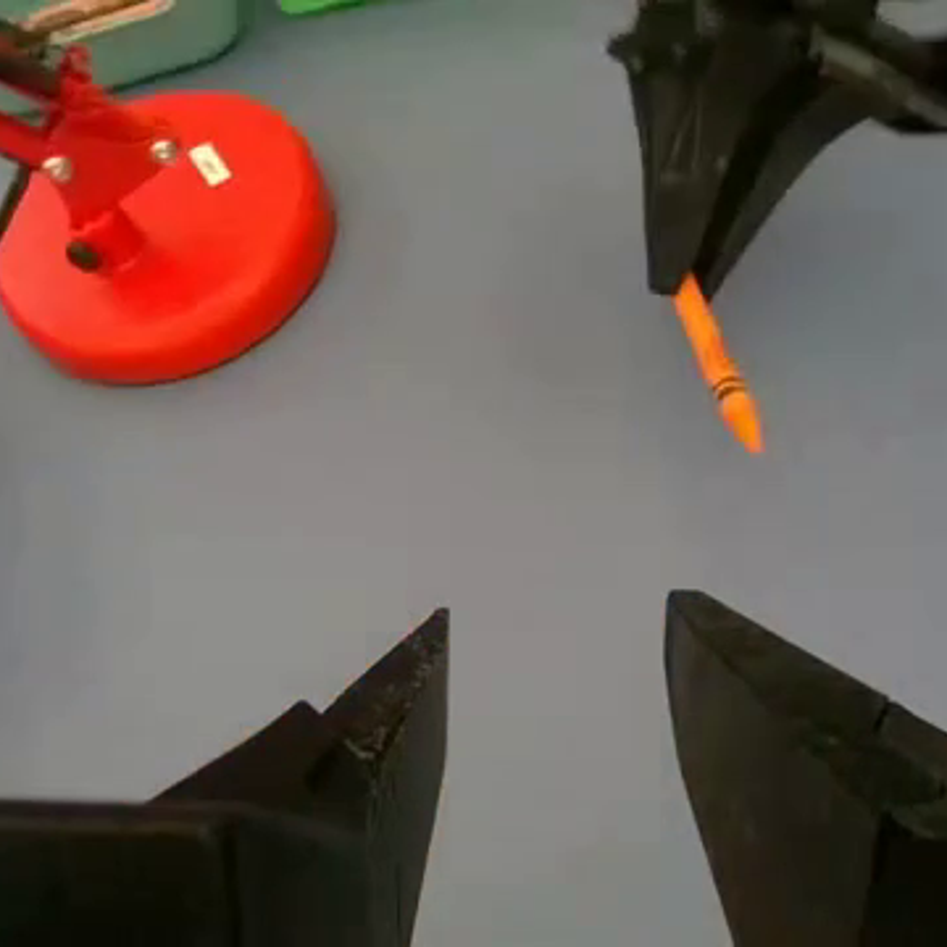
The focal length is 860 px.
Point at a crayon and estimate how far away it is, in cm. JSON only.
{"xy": [714, 372], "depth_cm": 24.7}
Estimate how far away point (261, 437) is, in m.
0.327
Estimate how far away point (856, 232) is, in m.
0.332
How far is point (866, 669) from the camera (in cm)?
26.1
